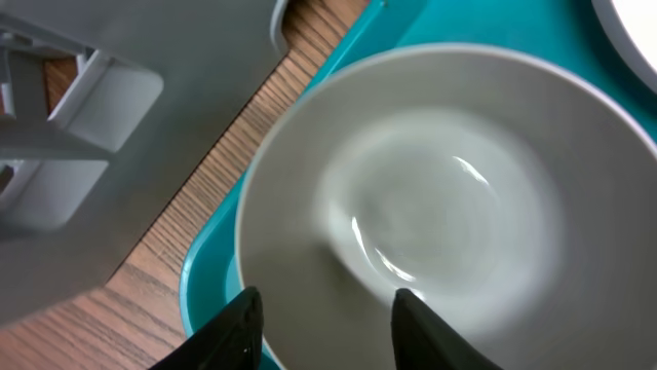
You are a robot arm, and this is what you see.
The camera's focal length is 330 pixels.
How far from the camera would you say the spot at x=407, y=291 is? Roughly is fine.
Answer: Approximately 0.09m.
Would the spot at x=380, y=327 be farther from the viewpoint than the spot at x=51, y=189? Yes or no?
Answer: Yes.
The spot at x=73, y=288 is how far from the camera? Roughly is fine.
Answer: Approximately 0.14m.
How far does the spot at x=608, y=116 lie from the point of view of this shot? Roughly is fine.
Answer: Approximately 0.09m.
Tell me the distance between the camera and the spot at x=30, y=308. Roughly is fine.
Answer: Approximately 0.12m.
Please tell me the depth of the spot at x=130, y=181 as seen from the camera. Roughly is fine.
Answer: Approximately 0.12m.
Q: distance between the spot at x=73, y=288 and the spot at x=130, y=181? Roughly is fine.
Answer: Approximately 0.06m.
